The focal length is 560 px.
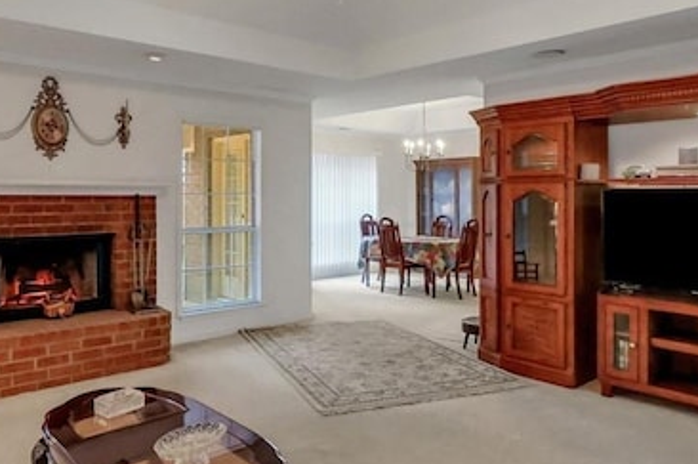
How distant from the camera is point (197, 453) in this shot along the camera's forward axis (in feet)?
6.56

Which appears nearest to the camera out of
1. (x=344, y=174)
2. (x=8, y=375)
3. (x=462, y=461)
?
(x=462, y=461)

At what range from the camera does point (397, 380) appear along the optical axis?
425cm

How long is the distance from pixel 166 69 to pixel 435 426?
3.33 meters

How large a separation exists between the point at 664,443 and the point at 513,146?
2214 mm

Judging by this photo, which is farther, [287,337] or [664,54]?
[287,337]

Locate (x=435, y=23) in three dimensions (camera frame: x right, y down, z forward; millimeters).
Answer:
(647, -1586, 4294)

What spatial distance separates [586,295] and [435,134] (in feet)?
19.9

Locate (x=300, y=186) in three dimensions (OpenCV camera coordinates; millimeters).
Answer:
(-537, -495, 5994)

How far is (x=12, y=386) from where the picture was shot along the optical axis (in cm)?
373

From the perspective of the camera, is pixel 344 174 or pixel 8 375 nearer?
pixel 8 375

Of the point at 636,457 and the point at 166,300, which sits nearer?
the point at 636,457

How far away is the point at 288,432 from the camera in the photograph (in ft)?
10.8

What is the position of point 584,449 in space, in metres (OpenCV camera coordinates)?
(1.26, 1.17, 3.20)

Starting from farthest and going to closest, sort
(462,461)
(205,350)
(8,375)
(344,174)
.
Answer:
(344,174), (205,350), (8,375), (462,461)

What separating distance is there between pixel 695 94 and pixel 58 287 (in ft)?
15.3

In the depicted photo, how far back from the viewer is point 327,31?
4455 mm

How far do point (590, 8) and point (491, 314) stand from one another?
7.77 feet

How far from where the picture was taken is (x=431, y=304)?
731 centimetres

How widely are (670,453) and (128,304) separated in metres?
3.90

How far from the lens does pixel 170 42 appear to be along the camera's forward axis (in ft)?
12.5

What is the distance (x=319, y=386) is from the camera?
4.08 metres

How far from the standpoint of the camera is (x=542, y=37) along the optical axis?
3808 millimetres
